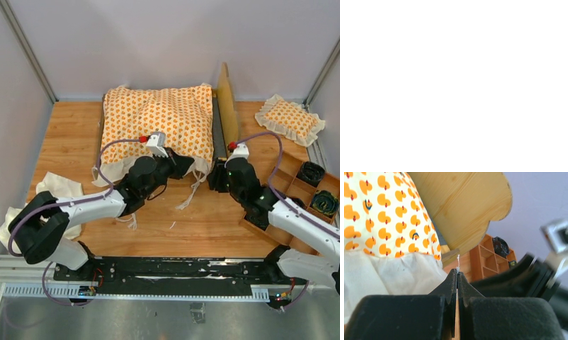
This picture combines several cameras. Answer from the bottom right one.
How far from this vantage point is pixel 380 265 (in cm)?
17.6

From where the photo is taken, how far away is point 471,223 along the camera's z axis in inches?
11.20

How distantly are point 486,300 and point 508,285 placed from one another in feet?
0.54

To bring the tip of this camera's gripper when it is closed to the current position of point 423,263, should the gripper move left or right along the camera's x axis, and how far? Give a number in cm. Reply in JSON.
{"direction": "left", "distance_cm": 5.8}

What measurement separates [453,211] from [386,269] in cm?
18.9

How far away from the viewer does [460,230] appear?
30.6 centimetres

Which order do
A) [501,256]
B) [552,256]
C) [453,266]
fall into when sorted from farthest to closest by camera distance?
1. [501,256]
2. [453,266]
3. [552,256]

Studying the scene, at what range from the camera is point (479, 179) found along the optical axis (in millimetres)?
251

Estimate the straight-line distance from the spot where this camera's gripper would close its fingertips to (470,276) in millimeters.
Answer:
314

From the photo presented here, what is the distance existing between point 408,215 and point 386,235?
4.3cm

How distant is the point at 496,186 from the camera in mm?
236

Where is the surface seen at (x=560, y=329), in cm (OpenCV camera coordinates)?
(2.3, 1.6, 3.1)

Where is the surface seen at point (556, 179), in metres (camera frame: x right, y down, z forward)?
(0.371, -0.292, 0.509)

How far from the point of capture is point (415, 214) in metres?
0.20

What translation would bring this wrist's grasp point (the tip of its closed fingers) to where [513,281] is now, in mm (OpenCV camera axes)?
(76, 14, 35)

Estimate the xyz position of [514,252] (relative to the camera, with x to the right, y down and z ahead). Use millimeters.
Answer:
(273, -24, 663)

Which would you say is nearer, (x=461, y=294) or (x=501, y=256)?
(x=461, y=294)

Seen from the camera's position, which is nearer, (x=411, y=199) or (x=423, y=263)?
(x=411, y=199)

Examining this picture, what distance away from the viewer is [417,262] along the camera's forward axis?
0.720ft

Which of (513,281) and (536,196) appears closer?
(513,281)

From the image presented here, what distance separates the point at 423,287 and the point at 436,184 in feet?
0.77

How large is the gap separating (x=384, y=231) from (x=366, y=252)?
0.04 meters

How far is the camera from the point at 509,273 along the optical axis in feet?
0.74

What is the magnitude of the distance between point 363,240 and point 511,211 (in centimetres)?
62.9

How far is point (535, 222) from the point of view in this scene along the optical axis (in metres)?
0.58

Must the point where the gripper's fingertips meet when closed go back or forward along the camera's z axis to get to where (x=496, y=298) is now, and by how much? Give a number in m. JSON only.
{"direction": "back", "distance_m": 0.115}

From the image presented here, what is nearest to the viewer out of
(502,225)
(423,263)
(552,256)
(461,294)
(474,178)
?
(461,294)
